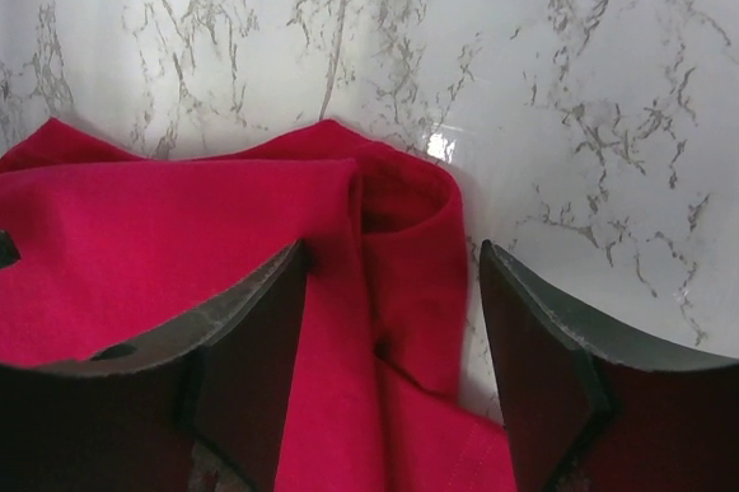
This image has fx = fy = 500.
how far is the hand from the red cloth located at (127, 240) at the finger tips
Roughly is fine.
About 10 cm
